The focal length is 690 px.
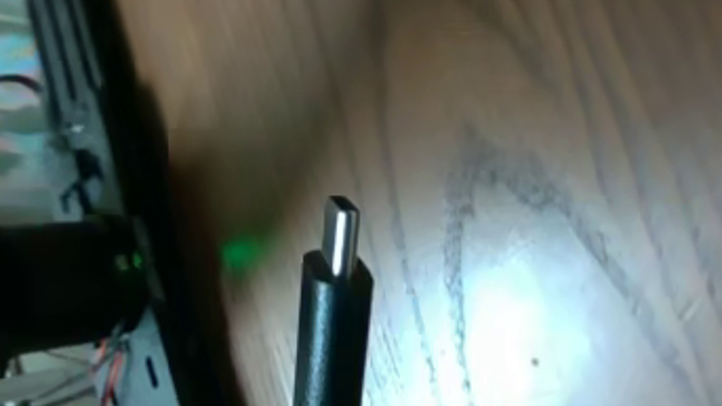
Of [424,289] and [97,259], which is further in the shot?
[97,259]

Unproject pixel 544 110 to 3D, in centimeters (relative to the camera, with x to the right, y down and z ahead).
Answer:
(5.7, -2.9, 22.4)

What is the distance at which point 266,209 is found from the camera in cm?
30.6

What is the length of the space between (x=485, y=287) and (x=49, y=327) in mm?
190

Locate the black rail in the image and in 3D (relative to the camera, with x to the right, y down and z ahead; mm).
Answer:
[97,55], at (-144, -81, 365)

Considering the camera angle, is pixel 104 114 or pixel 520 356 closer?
pixel 520 356

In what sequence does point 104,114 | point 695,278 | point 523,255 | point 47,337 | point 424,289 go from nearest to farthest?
point 695,278
point 523,255
point 424,289
point 47,337
point 104,114

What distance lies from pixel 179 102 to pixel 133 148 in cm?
3.5

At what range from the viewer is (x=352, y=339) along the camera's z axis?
84mm

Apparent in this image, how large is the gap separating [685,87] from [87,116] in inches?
11.02

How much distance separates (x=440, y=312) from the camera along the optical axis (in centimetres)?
24.9

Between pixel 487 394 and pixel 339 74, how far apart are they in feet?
0.443

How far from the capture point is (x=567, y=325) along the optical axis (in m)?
0.220

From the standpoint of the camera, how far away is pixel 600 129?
21.3 centimetres

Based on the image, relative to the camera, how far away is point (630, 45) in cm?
20.8

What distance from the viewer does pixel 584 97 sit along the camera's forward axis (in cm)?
21.7

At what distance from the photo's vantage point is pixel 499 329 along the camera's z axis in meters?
0.234

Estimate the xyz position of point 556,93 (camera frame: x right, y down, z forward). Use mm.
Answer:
(61, -34, 222)
